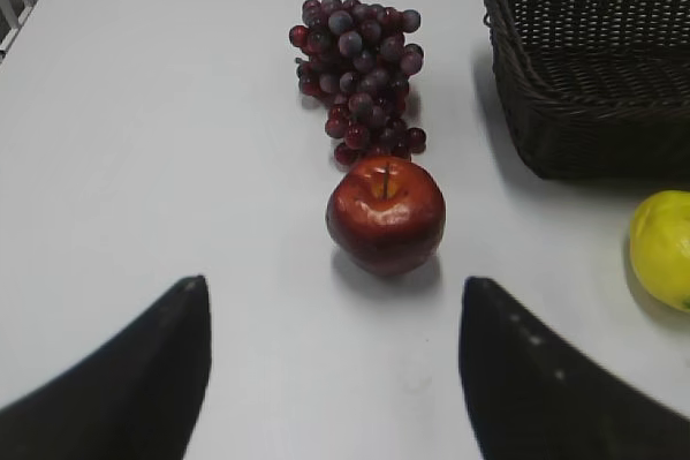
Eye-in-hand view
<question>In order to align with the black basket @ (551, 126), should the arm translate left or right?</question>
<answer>right</answer>
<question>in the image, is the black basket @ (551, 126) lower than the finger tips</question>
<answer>no</answer>
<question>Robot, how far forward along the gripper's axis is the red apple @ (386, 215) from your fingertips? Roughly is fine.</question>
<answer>roughly 18 cm</answer>
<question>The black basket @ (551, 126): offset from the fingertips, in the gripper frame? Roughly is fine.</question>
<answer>right 14 cm, down 3 cm, forward 24 cm</answer>
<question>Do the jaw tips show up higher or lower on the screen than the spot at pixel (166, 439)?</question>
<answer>higher</answer>
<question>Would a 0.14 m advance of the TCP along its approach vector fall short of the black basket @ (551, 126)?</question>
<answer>yes</answer>
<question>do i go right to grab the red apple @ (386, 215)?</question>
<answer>yes</answer>
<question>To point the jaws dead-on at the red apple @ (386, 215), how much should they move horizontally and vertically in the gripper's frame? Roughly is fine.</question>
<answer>right 3 cm, down 6 cm</answer>
